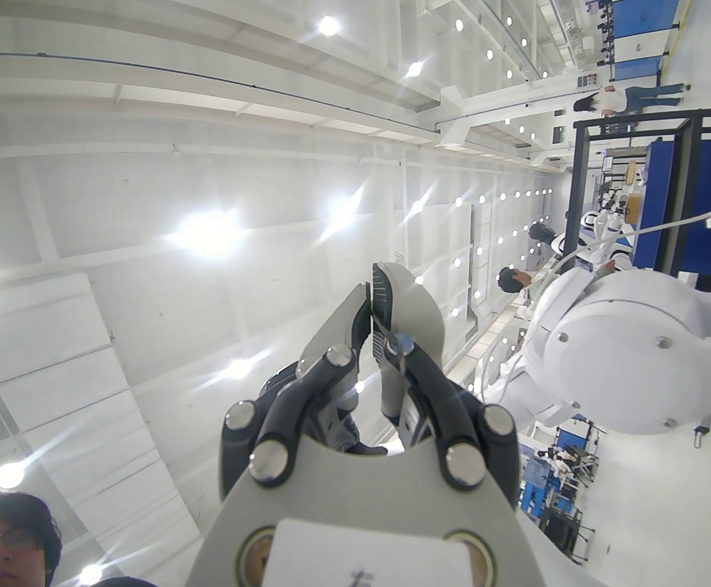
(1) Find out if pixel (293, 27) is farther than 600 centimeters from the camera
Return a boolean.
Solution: false
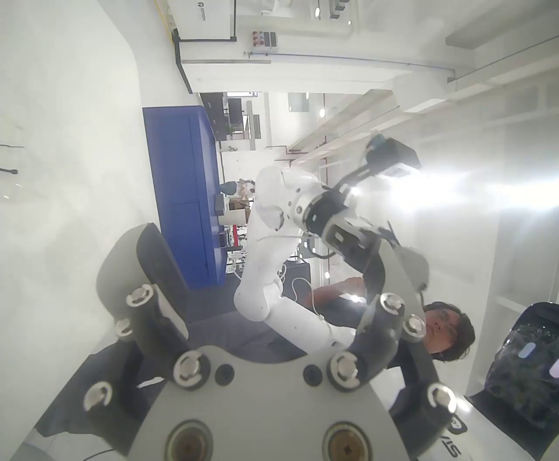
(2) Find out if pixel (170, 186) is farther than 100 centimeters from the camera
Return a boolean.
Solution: false
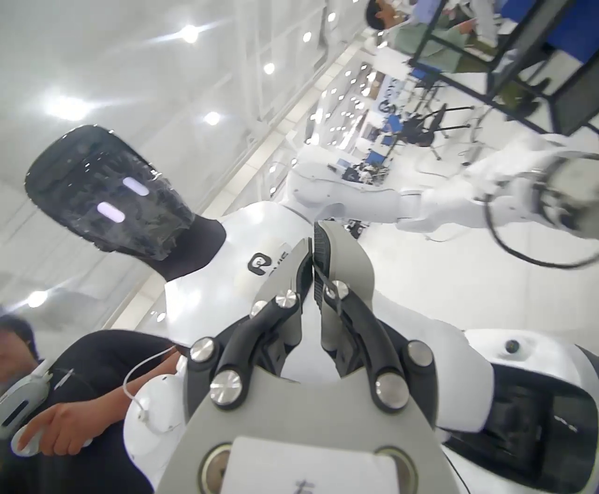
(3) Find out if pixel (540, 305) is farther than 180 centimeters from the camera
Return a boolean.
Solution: false
